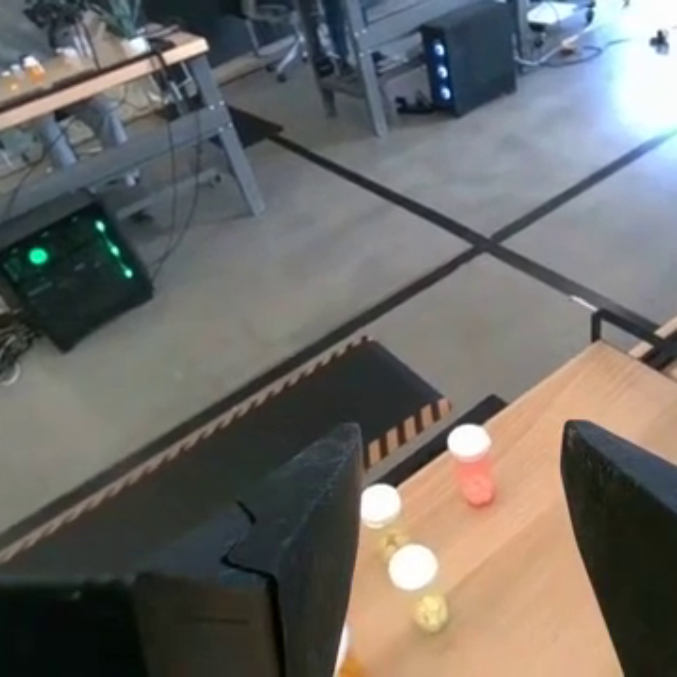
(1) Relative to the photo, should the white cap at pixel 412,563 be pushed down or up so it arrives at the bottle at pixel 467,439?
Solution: up
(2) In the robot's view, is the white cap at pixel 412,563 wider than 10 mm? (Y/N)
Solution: Y
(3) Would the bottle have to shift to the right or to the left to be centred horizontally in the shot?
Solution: left
